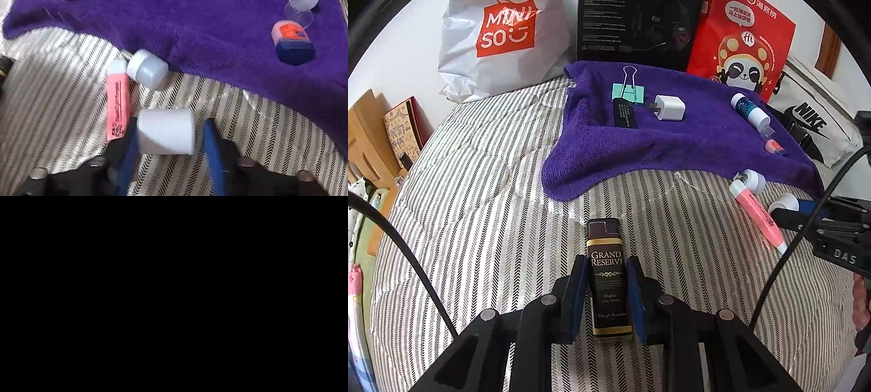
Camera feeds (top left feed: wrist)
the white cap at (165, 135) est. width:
3.1cm
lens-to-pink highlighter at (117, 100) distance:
13.0cm
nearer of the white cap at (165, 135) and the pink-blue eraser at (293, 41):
the white cap
